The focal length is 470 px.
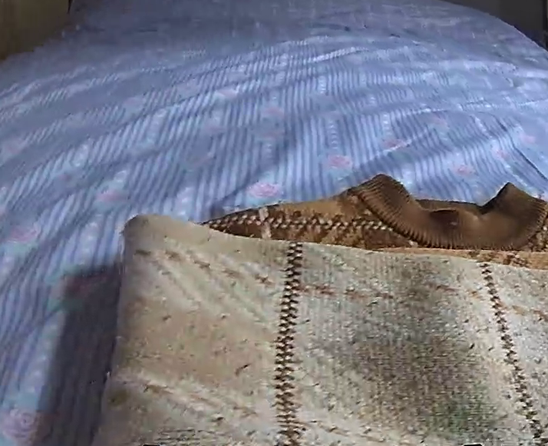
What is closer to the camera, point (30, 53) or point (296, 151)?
point (296, 151)

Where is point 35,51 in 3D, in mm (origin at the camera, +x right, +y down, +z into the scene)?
(-571, -443, 993)

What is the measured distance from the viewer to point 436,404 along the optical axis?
6.47 inches

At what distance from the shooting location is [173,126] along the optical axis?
0.415 meters

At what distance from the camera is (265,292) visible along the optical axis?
203mm

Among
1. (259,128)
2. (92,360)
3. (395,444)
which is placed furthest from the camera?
(259,128)

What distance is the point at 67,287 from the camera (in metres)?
0.233

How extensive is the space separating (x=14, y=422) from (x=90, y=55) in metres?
0.763

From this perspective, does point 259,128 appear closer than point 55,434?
No

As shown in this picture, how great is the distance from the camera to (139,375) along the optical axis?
15.9 cm

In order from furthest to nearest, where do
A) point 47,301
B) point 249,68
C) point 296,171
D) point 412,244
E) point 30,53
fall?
point 30,53 > point 249,68 > point 296,171 > point 412,244 > point 47,301

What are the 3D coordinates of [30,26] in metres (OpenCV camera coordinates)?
(-1.156, -1.000, 1.920)

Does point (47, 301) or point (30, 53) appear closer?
point (47, 301)

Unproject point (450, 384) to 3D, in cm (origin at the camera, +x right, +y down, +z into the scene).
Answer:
(7.0, 6.3, 17.0)

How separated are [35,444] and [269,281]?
0.123 metres

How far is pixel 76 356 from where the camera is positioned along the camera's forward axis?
0.196m

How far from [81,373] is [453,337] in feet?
0.537

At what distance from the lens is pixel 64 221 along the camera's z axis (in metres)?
0.285

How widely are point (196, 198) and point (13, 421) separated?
0.176 meters

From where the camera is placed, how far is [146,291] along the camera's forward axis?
0.188 meters

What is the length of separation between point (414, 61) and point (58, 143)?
0.543 metres

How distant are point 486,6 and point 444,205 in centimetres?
170.3

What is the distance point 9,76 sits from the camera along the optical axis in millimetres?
730
